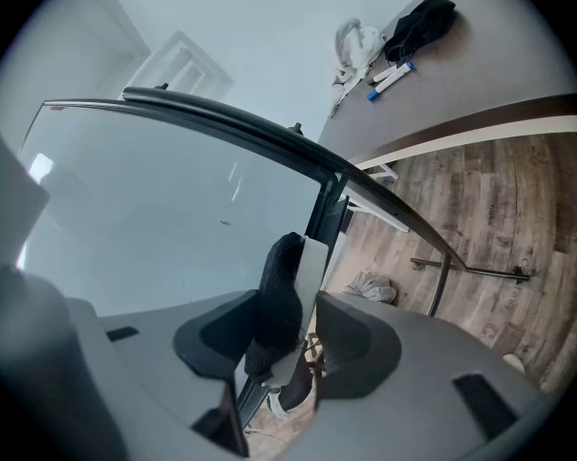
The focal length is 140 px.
The whiteboard at <156, 223> vs the spot at <386, 262>: is the first one farther from the camera?
No.
I'd like to know the distance between the spot at <364, 267> and the whiteboard at <156, 223>. In millimetres, please.
~1214 mm.
Quick one: the spot at <264, 232> or the spot at <344, 132>, which is farther out from the camera?
The spot at <344, 132>.
Please tell me the depth of the spot at <378, 111> as seen from the camera. In millimetres, please.
~223 mm.
Please tell me the depth of the spot at <364, 267> as seen from the camera. In millimetres, please.
~1040 mm.
Depth of the spot at <172, 264> from the viewer? In millimetres, please.
~124 mm.
Can you tell how far the spot at <395, 288> is from the camera? In millimetres, please.
~728 mm.
